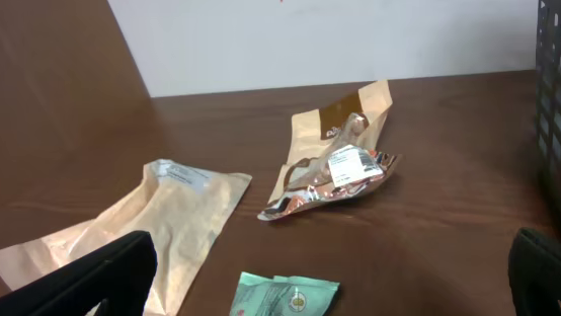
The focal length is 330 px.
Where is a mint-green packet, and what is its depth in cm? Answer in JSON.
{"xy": [283, 296], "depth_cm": 23.2}
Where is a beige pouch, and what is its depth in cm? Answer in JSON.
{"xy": [181, 203], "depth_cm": 35.1}
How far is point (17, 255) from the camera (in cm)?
28.2
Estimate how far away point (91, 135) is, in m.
0.60
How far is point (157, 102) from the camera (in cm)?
71.9
